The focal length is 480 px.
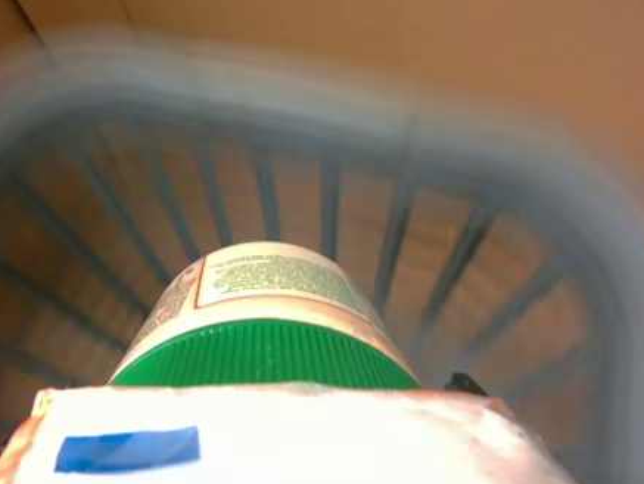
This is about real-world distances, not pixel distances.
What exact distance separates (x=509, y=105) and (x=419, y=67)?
9.6 centimetres

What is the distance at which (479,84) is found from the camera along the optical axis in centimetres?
46.5

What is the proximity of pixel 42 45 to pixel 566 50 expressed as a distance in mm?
502

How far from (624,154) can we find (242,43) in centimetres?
40.2

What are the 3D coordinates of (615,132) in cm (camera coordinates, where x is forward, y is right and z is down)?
(47.2, 27.6, -10.4)

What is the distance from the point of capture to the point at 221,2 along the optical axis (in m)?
0.46

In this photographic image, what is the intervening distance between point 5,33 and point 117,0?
5.39 inches

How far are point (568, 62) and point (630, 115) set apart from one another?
85 mm

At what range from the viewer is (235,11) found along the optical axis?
0.47m

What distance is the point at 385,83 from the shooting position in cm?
49.7

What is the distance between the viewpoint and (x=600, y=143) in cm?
49.1

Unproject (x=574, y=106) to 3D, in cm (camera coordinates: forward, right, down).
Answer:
(45.9, 23.1, -12.5)

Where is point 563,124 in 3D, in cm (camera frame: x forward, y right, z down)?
(48.0, 23.2, -11.3)

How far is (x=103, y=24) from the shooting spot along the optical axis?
0.52m

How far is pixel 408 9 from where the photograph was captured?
0.41 m

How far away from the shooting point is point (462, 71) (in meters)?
0.46

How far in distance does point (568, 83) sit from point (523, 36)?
0.215 feet

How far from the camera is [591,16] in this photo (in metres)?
0.38
